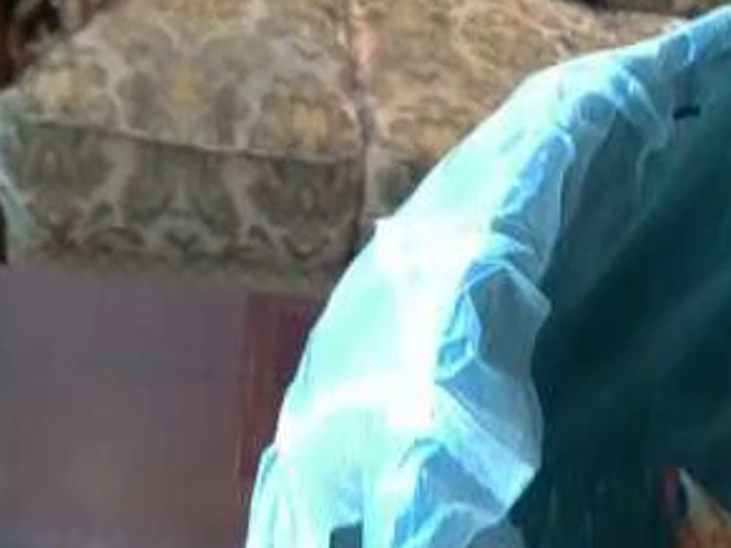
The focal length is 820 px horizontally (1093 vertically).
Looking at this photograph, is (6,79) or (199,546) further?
(6,79)

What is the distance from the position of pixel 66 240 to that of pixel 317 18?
503mm

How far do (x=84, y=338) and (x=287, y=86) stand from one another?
565mm

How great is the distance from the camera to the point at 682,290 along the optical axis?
0.266 m

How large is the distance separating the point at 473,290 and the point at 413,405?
2.4 centimetres

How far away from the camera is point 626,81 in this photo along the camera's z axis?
20.9 centimetres

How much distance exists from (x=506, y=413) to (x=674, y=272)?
10.7 cm

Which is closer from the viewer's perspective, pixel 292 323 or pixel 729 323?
pixel 729 323

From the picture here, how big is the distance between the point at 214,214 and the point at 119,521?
61.1 cm

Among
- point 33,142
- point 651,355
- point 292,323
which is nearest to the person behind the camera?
point 651,355

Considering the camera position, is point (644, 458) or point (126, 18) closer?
point (644, 458)

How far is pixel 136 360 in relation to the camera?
0.712m

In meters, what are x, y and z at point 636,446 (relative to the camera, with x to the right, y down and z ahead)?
(0.095, 0.045, 0.289)

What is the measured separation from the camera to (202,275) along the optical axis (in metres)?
1.210

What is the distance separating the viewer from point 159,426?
665mm

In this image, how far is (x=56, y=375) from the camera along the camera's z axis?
68.0cm

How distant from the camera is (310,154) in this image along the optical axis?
1.169 meters

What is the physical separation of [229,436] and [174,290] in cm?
15.8

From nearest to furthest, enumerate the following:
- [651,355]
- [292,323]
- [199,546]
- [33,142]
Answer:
[651,355], [199,546], [292,323], [33,142]

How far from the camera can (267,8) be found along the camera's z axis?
1.358 meters

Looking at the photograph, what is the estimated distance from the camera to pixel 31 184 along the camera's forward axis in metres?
1.135

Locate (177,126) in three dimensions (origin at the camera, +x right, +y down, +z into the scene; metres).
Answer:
(-0.264, -0.154, 1.133)

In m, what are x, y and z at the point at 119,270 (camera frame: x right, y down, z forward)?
(-0.363, -0.005, 1.191)
